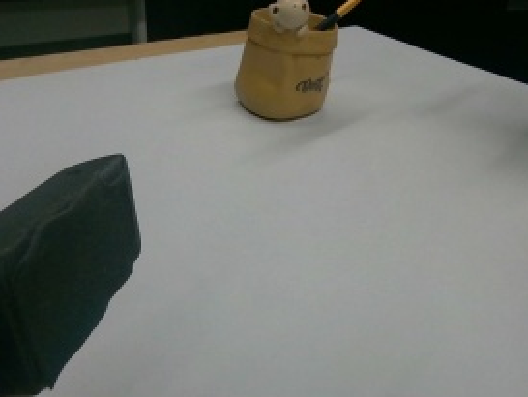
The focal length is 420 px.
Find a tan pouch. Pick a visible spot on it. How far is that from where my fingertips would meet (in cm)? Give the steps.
Where the fingertips would meet: at (334, 168), depth ≈ 10.8 cm
Tan pouch: at (283, 78), depth ≈ 34.3 cm
Ahead = object depth − fingertip depth = 34.3 − 10.8 = 23.5 cm
Right of the fingertips ≈ -3.1 cm
Down from the fingertips ≈ -8.3 cm
Total distance = √(ahead² + right² + down²) = √(23.5² + (-3.1)² + (-8.3)²) = 25.1 cm
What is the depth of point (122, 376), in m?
0.161
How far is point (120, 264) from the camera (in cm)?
7.5
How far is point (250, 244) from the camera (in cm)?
23.5
